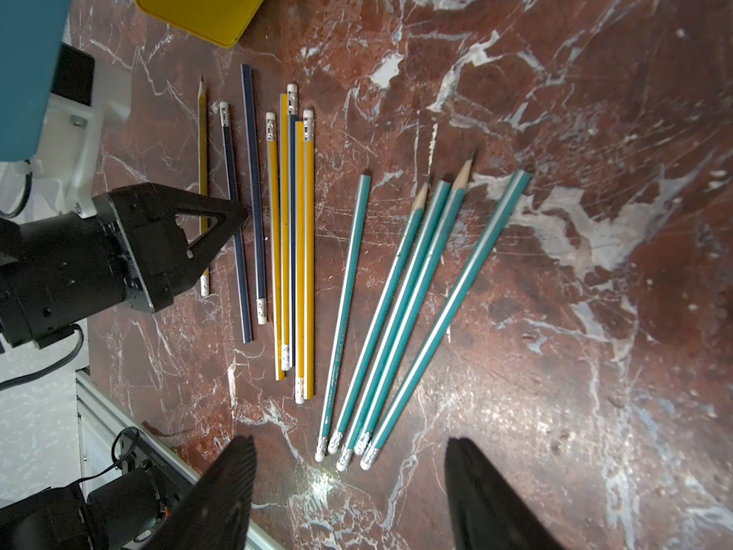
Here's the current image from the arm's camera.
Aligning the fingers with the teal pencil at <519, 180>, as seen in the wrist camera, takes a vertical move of 0.048 m up.
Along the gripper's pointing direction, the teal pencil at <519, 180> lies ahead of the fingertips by 0.090 m.
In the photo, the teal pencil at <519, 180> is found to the right of the gripper.
